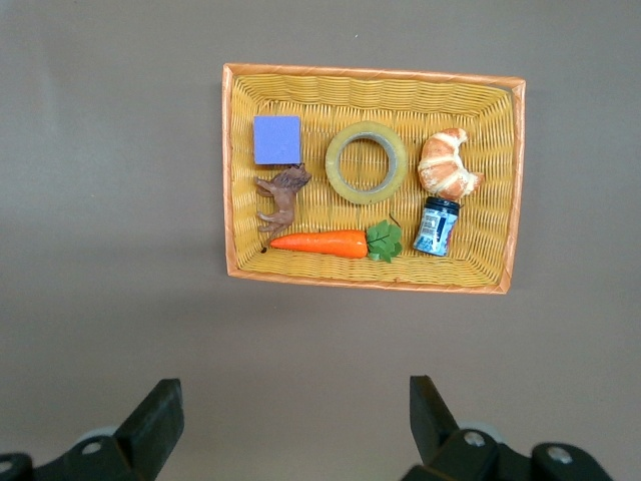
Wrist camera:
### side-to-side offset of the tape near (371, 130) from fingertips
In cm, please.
8 cm right

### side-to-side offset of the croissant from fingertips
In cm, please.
18 cm right

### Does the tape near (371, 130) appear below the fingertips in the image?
no

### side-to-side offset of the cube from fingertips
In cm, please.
4 cm left

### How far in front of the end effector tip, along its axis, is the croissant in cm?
~37 cm

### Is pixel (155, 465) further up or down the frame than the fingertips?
down

